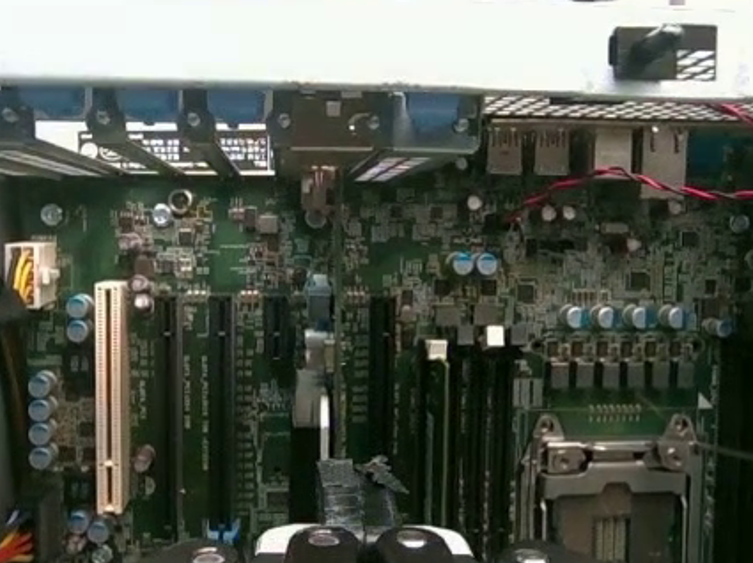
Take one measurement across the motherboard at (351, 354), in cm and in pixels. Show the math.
Actual span: about 27.4 cm
Endpoints: (29, 346), (720, 364)
Apparent span = sqrt((720 - 29)^2 + (364 - 346)^2) = 691 px
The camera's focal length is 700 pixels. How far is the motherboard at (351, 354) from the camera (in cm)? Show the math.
Depth = focal length * actual span / apparent span = 700 * 27.4 / 691 = 27.8 cm
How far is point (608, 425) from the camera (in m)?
0.28
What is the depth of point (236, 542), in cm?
26.9
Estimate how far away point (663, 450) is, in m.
0.28
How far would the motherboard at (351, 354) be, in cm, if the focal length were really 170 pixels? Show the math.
Depth = focal length * actual span / apparent span = 170 * 27.4 / 691 = 6.7 cm
